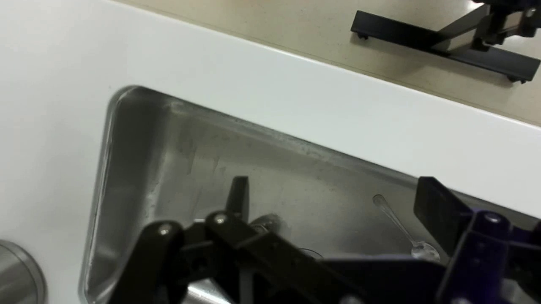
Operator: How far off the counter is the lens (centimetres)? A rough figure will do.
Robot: 39
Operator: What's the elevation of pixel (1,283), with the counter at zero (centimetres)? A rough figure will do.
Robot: 6
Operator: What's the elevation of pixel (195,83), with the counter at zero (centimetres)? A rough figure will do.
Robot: 0
